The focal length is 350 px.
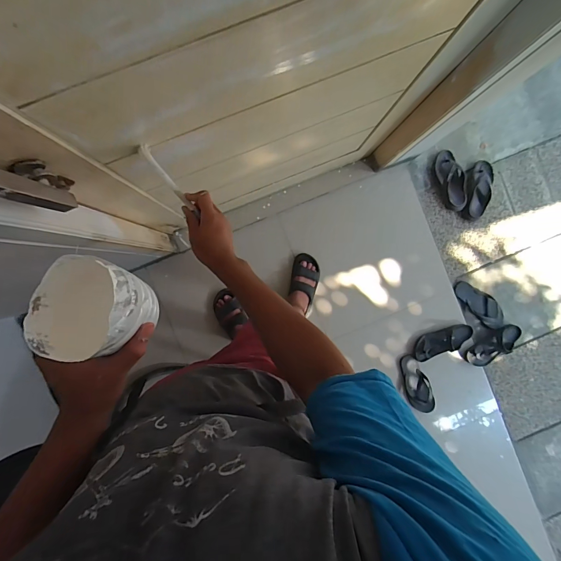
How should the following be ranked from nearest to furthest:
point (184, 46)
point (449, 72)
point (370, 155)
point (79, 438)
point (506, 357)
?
point (79, 438), point (184, 46), point (449, 72), point (370, 155), point (506, 357)

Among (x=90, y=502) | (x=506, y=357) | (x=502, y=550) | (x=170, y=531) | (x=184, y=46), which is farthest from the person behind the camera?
(x=506, y=357)

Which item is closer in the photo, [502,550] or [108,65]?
[502,550]

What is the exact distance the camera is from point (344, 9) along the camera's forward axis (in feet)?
1.474

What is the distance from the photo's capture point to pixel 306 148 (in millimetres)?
999

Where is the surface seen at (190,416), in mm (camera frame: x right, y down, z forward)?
(-106, 160, 410)

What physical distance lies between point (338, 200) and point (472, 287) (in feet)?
2.412

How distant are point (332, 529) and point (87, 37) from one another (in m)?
0.454

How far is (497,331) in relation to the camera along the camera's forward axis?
5.179 ft

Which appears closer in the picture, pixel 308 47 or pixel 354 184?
pixel 308 47

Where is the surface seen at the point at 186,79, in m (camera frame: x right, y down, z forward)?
(-0.129, -0.277, 0.477)

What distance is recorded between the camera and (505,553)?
0.192m

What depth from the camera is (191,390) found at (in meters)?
0.485

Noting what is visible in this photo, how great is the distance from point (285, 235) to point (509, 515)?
1868 millimetres

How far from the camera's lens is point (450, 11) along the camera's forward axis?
1.915 feet

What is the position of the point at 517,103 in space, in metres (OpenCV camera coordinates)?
(1.047, -0.781, 1.537)

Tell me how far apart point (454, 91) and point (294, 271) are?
849 mm

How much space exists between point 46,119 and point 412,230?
1.464 m

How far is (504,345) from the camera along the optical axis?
154.7 cm

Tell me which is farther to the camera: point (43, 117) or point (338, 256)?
point (338, 256)

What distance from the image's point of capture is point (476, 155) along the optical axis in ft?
5.121

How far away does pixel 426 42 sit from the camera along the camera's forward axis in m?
0.670

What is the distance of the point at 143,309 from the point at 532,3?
811 millimetres
